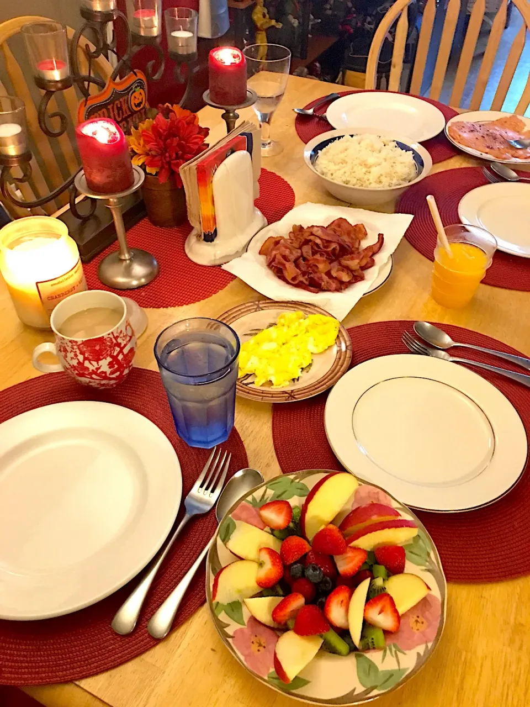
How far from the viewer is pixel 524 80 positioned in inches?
185

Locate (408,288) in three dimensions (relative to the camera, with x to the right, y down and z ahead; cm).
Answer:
(31, -14, 112)

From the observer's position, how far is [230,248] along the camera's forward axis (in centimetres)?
116

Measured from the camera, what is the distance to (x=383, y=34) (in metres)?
1.86

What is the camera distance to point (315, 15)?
11.3ft

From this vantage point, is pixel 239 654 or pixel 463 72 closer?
pixel 239 654

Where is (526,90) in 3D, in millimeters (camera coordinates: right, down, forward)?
(916, -918, 1822)

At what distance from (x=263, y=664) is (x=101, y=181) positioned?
0.79 m

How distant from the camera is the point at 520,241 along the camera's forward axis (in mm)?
1200

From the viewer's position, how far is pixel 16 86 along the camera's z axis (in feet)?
5.01

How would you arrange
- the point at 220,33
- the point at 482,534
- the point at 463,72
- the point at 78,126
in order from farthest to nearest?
the point at 220,33
the point at 463,72
the point at 78,126
the point at 482,534

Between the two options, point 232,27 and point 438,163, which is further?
point 232,27

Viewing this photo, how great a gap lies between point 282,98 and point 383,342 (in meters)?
1.10

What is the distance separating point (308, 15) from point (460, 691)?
3541 mm

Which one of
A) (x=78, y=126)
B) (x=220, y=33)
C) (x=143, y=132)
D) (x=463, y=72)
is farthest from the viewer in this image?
(x=220, y=33)

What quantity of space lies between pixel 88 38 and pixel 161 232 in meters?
1.36

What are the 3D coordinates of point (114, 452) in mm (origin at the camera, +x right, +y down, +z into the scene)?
(-226, 148, 781)

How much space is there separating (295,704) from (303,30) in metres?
3.54

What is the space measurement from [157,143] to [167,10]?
43cm

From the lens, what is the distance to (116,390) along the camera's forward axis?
35.2 inches

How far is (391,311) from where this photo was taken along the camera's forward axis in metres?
1.06

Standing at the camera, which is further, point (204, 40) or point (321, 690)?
point (204, 40)

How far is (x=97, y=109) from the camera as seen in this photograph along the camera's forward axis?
1061 mm
